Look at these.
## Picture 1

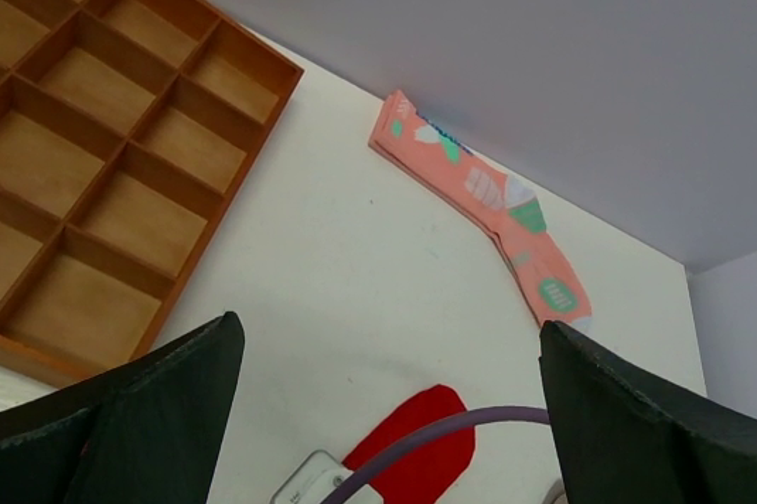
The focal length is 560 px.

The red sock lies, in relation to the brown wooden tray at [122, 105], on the right side of it in the image.
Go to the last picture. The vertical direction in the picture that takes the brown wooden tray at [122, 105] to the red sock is down.
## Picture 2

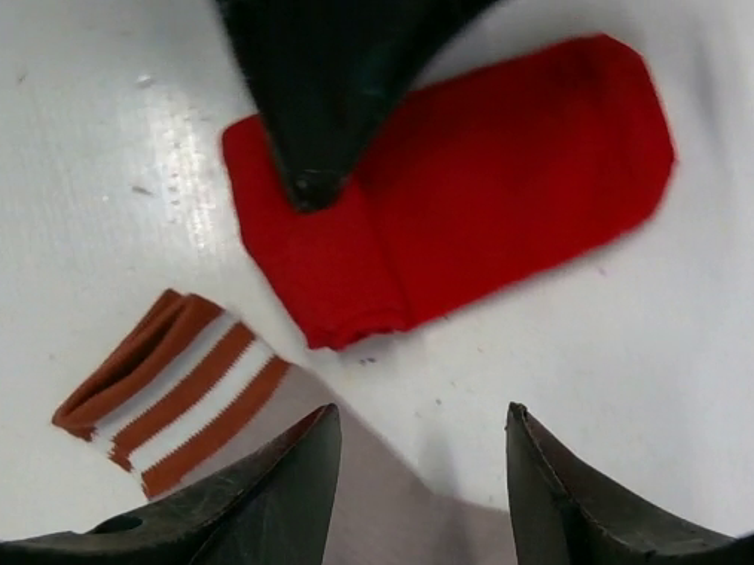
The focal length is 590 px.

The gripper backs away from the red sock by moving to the left.
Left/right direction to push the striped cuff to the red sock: right.
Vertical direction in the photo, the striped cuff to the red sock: up.
